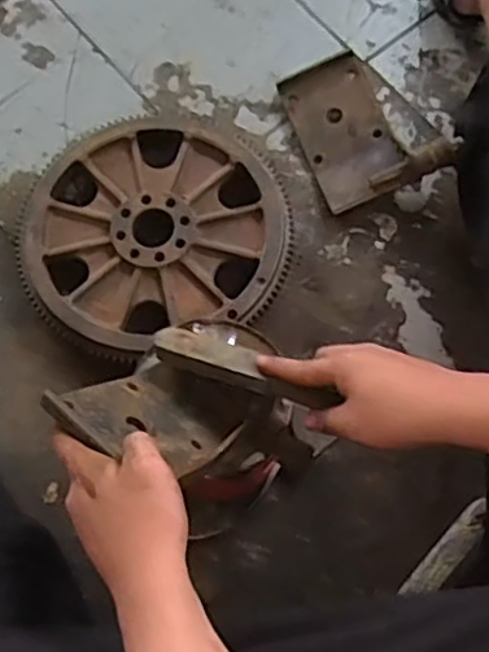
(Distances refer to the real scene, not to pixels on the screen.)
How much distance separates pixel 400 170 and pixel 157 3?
395 mm

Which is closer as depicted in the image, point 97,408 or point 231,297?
point 97,408

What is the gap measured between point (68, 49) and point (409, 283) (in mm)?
524

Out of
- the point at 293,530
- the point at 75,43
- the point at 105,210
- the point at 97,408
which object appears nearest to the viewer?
the point at 97,408

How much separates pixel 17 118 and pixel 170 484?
2.088 feet

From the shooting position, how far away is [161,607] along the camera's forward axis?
1.417 ft

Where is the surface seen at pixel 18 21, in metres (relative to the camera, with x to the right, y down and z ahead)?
(-0.293, -0.392, 0.989)

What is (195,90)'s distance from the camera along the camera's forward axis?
96.4 centimetres

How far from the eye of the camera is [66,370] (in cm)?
84.7

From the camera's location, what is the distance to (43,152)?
0.929 metres

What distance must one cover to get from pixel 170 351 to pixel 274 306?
0.229 metres

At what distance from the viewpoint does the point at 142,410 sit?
0.609 metres

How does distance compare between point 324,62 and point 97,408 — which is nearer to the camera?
point 97,408

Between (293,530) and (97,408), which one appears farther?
(293,530)

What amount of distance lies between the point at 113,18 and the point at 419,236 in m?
0.481

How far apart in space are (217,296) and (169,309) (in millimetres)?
56

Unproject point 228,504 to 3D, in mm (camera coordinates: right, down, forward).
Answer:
(-17, 193, 789)

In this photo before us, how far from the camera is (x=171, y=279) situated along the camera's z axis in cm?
84.2

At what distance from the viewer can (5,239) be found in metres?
0.896

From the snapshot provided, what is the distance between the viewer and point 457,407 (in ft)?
1.689

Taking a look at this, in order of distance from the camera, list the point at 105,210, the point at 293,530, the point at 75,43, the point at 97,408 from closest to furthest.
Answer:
the point at 97,408 < the point at 293,530 < the point at 105,210 < the point at 75,43

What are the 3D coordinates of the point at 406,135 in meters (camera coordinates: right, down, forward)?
(0.199, -0.233, 0.950)

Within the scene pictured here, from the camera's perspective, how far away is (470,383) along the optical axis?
527mm
